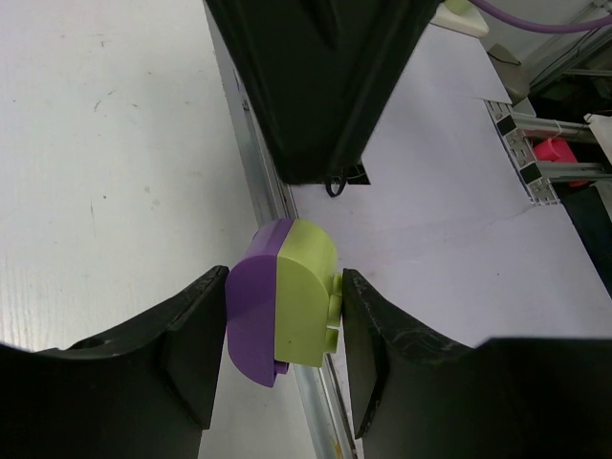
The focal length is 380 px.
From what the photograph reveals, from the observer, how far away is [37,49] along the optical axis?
0.368m

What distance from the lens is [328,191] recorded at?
0.460 meters

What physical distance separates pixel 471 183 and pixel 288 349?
1.871 ft

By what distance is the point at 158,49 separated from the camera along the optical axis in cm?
43.4

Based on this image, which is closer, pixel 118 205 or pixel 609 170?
pixel 118 205

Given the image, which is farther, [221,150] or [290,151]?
[221,150]

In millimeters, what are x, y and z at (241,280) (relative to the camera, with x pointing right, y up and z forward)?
(-20, -17, 131)

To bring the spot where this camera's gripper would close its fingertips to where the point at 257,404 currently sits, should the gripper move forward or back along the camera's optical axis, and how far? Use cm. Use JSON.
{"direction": "forward", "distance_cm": 18.1}

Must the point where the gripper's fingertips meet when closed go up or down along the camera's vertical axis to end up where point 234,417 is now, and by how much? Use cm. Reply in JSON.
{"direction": "down", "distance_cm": 14.0}

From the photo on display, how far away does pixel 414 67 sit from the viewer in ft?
2.221

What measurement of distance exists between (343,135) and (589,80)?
3150 mm

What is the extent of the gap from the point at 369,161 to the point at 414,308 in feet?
0.678

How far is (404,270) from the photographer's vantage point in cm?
46.9

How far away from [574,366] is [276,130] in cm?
7.6

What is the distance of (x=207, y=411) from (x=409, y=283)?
389 mm

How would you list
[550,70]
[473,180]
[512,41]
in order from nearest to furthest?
[473,180] → [512,41] → [550,70]

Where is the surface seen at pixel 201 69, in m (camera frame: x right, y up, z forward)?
(-0.118, 0.198, 0.451)

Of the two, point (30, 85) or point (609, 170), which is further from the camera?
point (609, 170)

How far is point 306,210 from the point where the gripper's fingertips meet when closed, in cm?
28.9

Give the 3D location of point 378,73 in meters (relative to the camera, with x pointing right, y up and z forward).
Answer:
(0.018, 0.035, 0.083)

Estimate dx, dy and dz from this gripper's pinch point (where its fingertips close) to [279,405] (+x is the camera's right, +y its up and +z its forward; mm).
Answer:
(-12, -140, 189)

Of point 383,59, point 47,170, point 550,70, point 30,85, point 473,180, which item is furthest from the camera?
point 550,70

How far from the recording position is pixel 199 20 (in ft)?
1.583

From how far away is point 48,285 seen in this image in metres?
0.294

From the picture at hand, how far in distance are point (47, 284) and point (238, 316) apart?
0.236m

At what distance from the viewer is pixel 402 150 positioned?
0.563m

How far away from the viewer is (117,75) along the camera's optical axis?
1.300 ft
